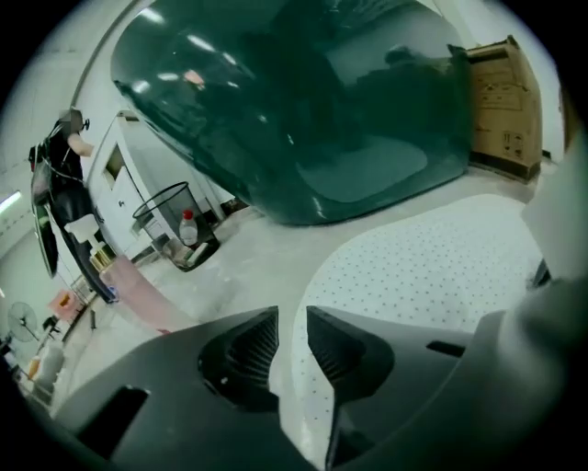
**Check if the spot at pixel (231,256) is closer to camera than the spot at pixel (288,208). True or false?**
false

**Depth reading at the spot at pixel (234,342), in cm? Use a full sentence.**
The camera's distance to the spot at pixel (234,342) comes out to 6.0 centimetres.

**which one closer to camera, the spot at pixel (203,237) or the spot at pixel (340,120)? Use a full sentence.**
Between the spot at pixel (340,120) and the spot at pixel (203,237), the nearer to the camera turns out to be the spot at pixel (340,120).

